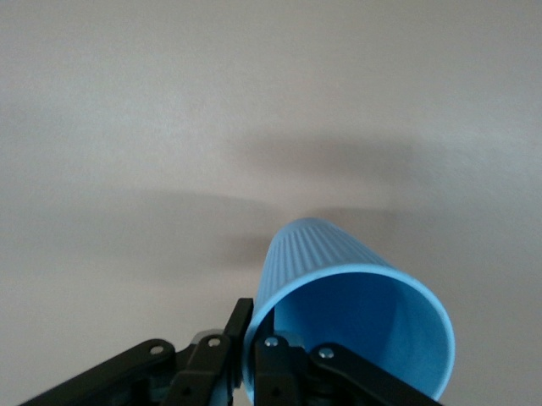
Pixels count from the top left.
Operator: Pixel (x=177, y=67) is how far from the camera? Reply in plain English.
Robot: The depth of pixel (x=177, y=67) is 256 mm.
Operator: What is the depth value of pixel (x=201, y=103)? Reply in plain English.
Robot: Pixel (x=201, y=103) appears at a camera distance of 262 mm.
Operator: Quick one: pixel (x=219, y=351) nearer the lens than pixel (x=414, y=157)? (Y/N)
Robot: Y.
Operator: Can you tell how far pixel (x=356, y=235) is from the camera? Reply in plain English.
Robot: The picture puts pixel (x=356, y=235) at a depth of 286 mm.
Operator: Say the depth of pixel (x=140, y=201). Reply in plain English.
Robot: Relative to the camera, pixel (x=140, y=201) sits at a depth of 277 mm.
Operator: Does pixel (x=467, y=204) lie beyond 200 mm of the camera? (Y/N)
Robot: Y.
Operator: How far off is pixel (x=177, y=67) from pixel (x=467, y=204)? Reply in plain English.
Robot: Pixel (x=467, y=204) and pixel (x=177, y=67) sit about 268 mm from each other.
